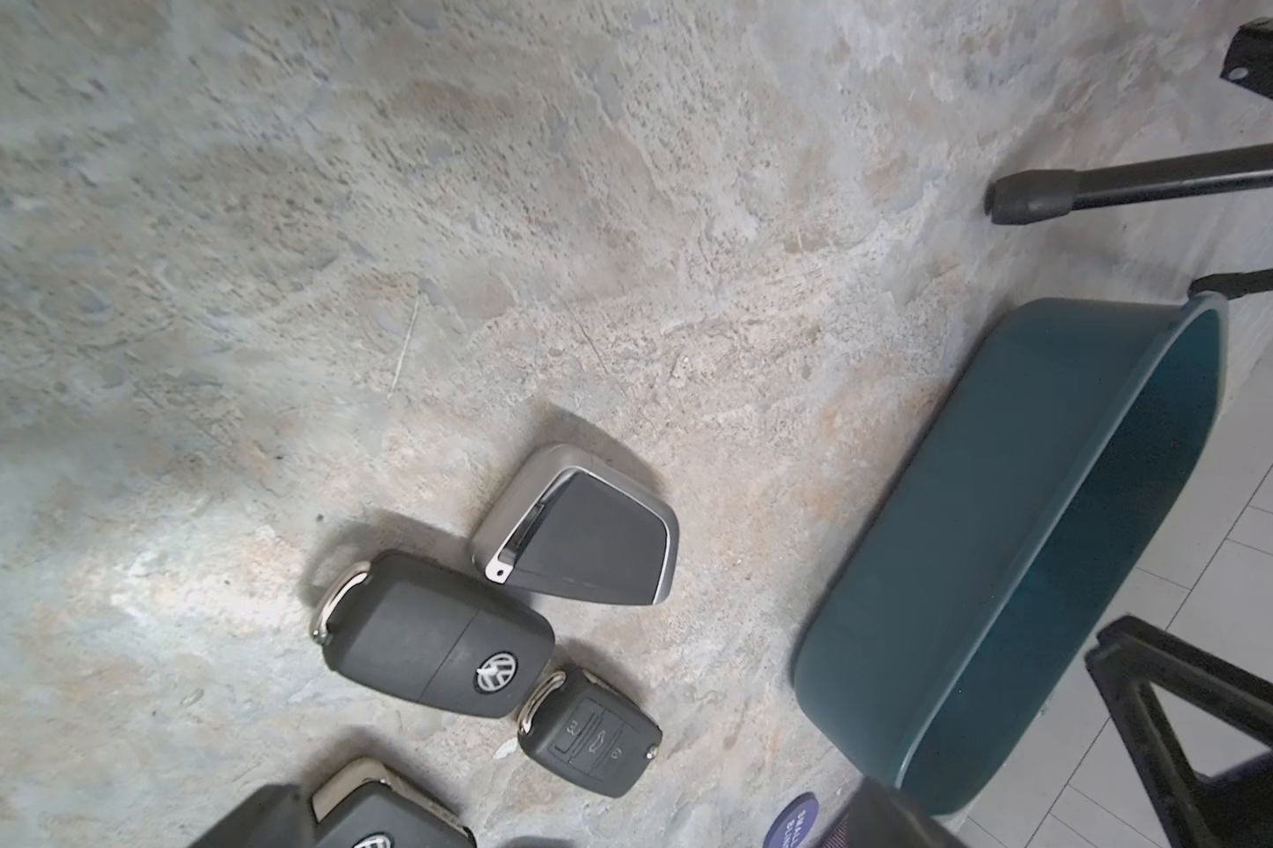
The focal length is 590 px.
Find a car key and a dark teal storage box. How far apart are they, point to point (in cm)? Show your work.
Car key: pixel (420, 632), depth ≈ 14.7 cm
Dark teal storage box: pixel (1056, 457), depth ≈ 22.6 cm
Difference in the image plane ≈ 22.8 cm
Depth difference = 22.6 - 14.7 = 7.9 cm
Total distance = sqrt(difference in the image plane^2 + depth difference^2) = sqrt(22.8^2 + 7.9^2) = 24.1 cm
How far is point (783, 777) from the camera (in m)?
0.336
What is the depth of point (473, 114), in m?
0.125
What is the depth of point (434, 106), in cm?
12.0
